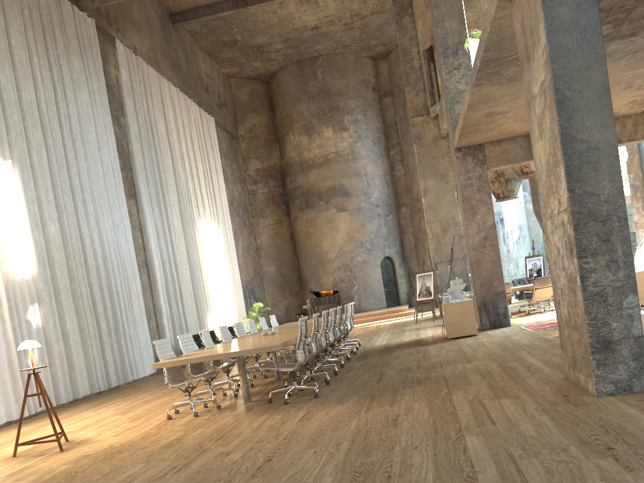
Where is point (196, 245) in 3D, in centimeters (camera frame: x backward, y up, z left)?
(-1930, -16, 395)

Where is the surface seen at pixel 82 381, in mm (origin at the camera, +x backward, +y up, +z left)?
(-11537, -2700, 4646)

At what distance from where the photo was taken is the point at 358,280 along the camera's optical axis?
26.5 meters

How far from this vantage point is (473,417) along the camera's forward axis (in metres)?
4.99

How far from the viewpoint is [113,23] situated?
17072mm

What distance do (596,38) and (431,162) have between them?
14800mm

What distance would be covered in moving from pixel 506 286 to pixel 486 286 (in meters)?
2.23

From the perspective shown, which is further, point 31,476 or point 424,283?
point 424,283

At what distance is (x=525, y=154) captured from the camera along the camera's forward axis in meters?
12.7

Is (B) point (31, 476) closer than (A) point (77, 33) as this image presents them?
Yes

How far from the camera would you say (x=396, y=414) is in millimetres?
5611

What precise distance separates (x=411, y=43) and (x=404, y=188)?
8.98 m

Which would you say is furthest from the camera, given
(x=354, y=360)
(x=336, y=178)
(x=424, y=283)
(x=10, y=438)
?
(x=336, y=178)

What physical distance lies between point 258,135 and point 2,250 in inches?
753

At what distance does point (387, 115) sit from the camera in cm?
2880

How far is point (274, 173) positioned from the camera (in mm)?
28674

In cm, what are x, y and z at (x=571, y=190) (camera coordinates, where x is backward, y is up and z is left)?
(-516, 43, -210)

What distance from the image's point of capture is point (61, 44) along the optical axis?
13.7 m

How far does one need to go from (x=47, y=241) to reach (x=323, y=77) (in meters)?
18.1

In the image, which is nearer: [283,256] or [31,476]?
[31,476]

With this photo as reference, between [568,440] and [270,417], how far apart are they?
349 centimetres

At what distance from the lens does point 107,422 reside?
26.6 feet

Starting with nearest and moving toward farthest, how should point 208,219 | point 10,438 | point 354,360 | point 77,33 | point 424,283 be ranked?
point 10,438 → point 354,360 → point 77,33 → point 424,283 → point 208,219
